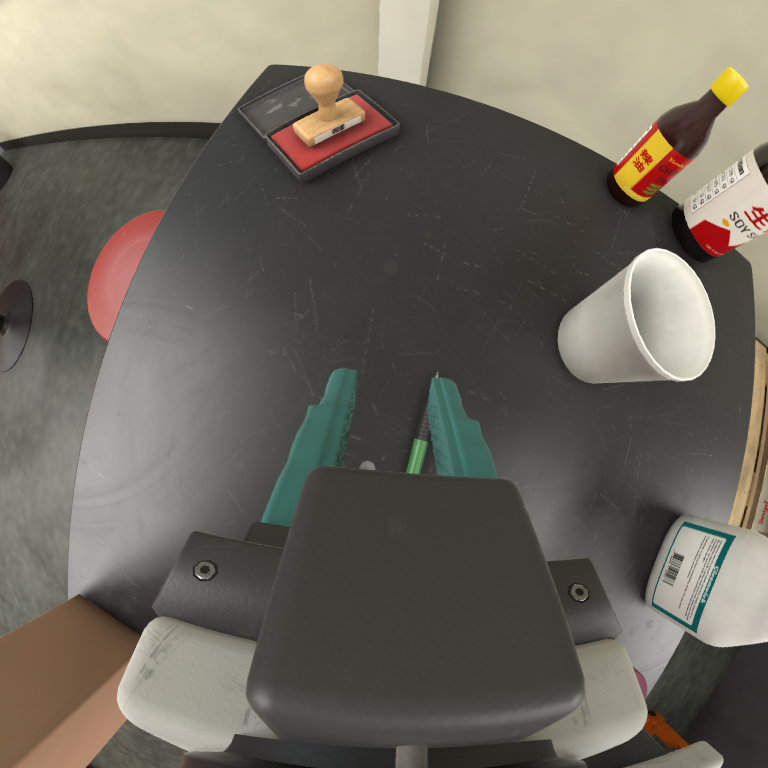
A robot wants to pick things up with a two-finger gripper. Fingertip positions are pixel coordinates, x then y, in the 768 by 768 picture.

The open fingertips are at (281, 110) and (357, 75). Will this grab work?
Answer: Yes

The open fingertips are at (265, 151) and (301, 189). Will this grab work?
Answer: No

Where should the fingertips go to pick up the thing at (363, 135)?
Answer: [[295, 112], [355, 80]]

